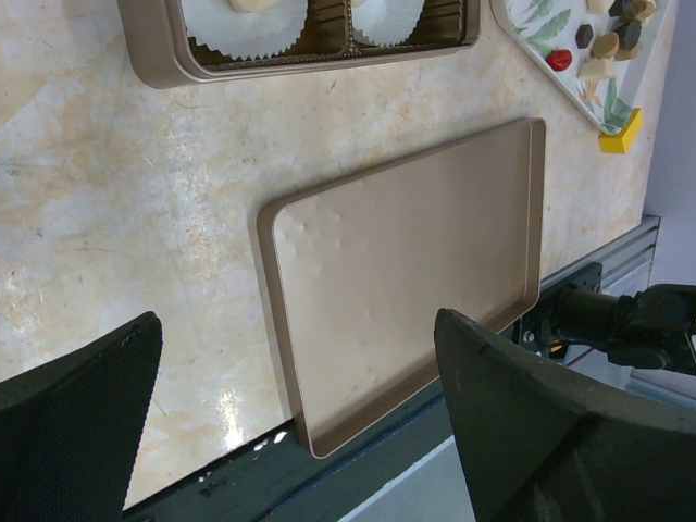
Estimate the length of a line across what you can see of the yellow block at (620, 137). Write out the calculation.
True size ≈ 5.8 cm
Opposite edges: (602, 152), (643, 121)
Apparent size = √((643 - 602)² + (152 - 121)²) = 51 px
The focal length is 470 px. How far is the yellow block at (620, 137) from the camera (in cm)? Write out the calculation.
Depth = focal length · true size / apparent size = 470 · 5.8 / 51 = 53.5 cm
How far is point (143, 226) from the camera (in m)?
0.251
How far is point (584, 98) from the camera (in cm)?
49.9
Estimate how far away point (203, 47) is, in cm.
21.6
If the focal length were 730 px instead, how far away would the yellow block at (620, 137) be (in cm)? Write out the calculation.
Depth = focal length · true size / apparent size = 730 · 5.8 / 51 = 83.0 cm
